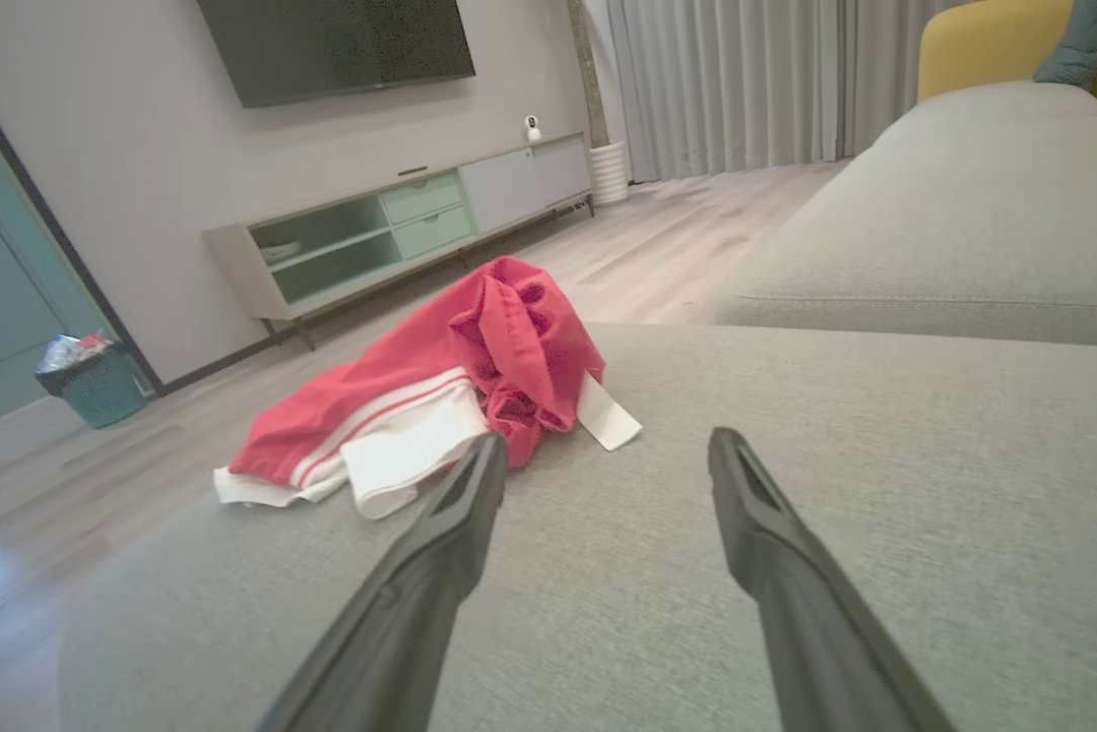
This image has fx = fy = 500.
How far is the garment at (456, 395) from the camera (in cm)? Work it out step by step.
Real size ≈ 21.4 cm
Edge pixels: (303, 498), (576, 315)
Apparent size = sqrt((576 - 303)^2 + (498 - 315)^2) = 329 px
Depth = focal length * real size / apparent size = 500 * 21.4 / 329 = 32.5 cm
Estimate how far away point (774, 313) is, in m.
0.573
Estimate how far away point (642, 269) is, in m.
1.951
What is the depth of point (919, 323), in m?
0.493
